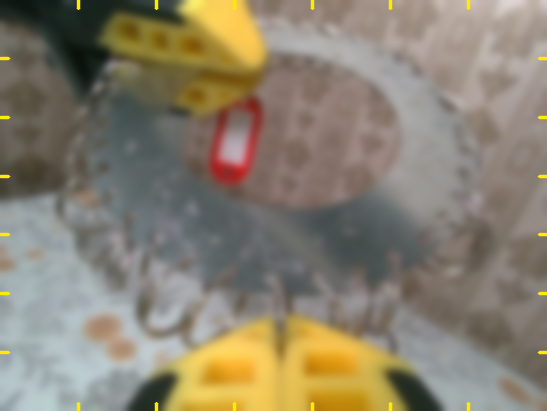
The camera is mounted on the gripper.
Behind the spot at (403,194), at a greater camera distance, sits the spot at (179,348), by 277 mm.
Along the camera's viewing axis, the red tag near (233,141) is 177 mm out.
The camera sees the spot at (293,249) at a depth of 91 mm.
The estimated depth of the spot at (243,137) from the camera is 177 mm.
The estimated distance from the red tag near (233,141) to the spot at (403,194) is 100 mm.
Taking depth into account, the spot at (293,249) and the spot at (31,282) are 459 mm apart.
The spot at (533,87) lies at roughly 442 mm from the camera.
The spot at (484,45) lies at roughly 465 mm from the camera.
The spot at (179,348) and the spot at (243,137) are 300 mm apart.
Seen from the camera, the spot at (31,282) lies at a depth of 415 mm.
